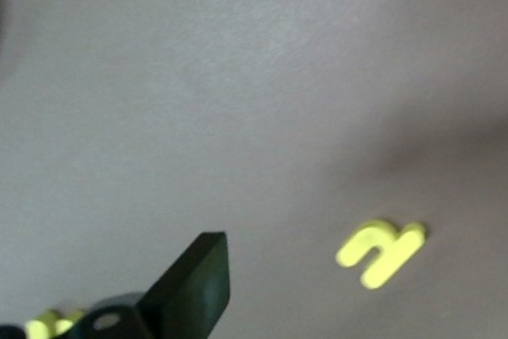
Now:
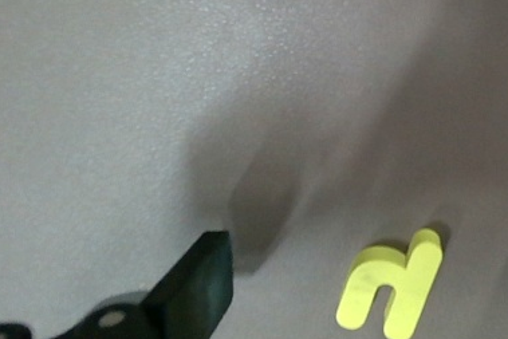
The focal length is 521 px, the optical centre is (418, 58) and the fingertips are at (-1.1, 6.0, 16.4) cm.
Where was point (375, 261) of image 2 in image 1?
[374, 228]
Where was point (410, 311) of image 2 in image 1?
[390, 267]
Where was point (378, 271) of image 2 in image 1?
[376, 235]
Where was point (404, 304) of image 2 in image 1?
[386, 262]
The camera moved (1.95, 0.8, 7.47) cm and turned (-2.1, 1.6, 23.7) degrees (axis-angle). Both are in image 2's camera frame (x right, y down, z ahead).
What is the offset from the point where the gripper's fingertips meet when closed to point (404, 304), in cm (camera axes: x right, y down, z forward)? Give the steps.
Match in image 1: (386, 262)
Lens distortion: small
Without the rotation = (386, 262) rotated by (2.1, -1.6, -23.7) degrees = (452, 239)
Shift in y = 239 − 304 = -65 px
Pixels from centre = 239 − 58 = 181 px
Depth = (focal length × move down − pixels from centre × move ahead) ÷ shift = (521 × 0.8 − 181 × 7.47) ÷ (-65) = (416.8 − 1352.07) ÷ (-65) = -935.27 ÷ (-65) = 14.4 cm
Right of the camera = (x − centre x) × depth ÷ focal length = (404 − 418) × 14.4 ÷ 521 = -0.4 cm
Down from the camera = (y − centre y) × depth ÷ focal length = (304 − 58) × 14.4 ÷ 521 = 6.8 cm
Offset = (right, down, depth) − fingertips = (-0.4, 6.8, 14.4) − (-1.1, 6.0, 16.4) = (0.7, 0.8, -2.0) cm
Between the fingers? yes
